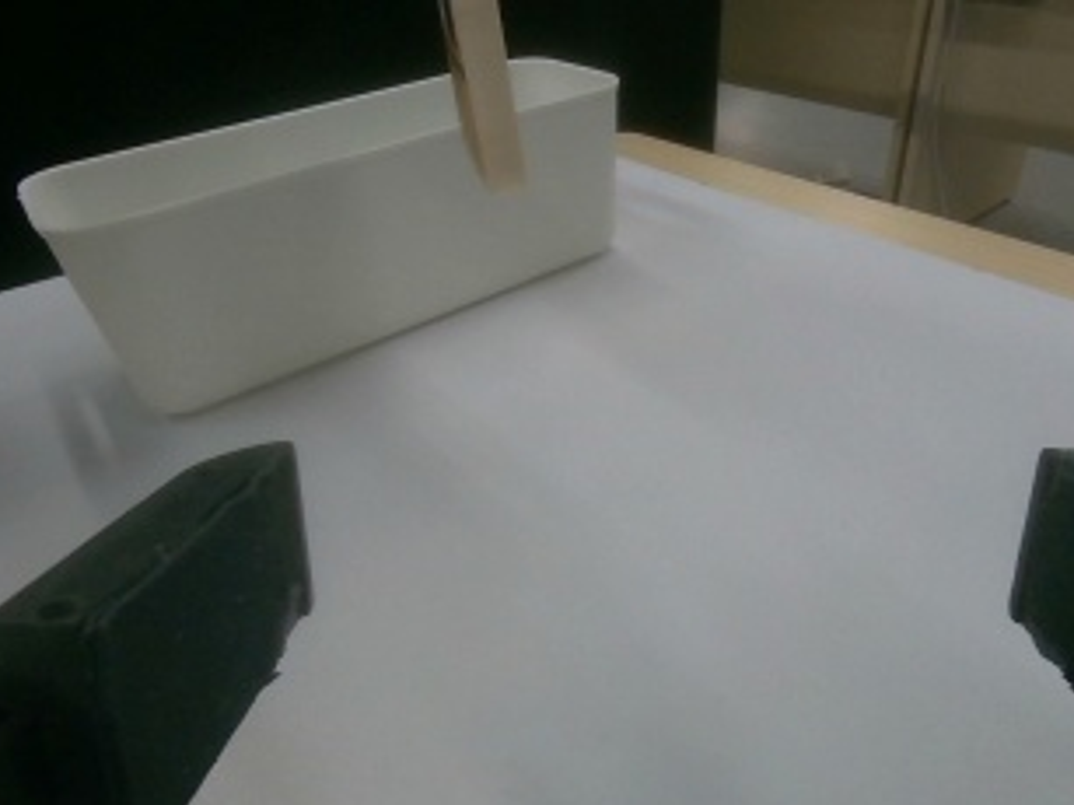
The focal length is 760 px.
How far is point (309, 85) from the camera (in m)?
0.89
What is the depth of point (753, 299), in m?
0.40
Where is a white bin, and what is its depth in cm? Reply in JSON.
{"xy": [274, 236], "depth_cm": 32.5}
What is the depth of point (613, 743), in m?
0.21
